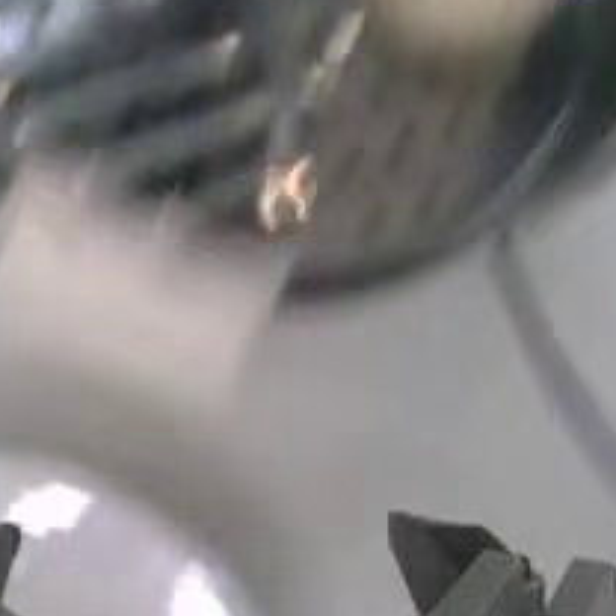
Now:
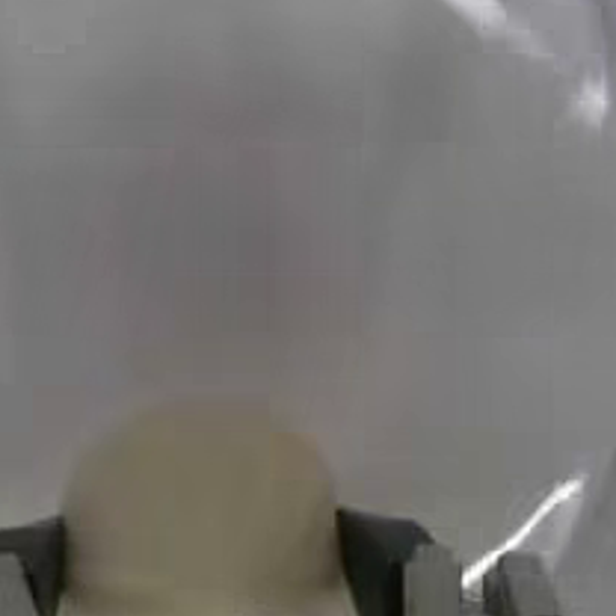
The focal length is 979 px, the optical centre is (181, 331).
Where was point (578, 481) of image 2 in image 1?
out of view
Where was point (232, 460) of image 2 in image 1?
out of view
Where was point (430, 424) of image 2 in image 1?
out of view
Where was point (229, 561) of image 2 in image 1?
out of view
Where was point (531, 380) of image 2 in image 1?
out of view
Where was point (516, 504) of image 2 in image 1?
out of view
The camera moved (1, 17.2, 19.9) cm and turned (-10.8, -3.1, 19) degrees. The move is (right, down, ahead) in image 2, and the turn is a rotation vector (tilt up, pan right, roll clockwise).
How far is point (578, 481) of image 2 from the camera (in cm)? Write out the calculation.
Match in image 1: out of view, so can't triangulate
Depth ≈ 29.0 cm
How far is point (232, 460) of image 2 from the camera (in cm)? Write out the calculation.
Match in image 1: out of view, so can't triangulate
Depth ≈ 21.9 cm
